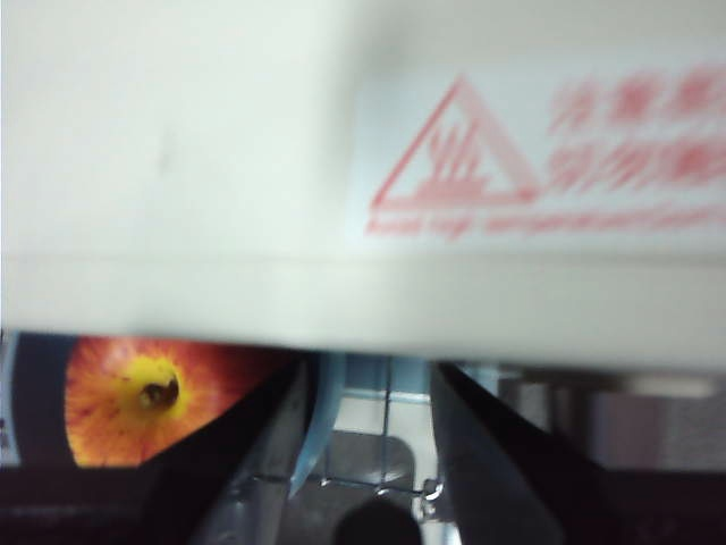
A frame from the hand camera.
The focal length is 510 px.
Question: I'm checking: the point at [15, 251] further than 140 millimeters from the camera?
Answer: No.

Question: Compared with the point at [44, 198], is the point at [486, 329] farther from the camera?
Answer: No.

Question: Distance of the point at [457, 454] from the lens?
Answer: 107 millimeters.

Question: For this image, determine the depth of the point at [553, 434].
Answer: 242 millimeters.

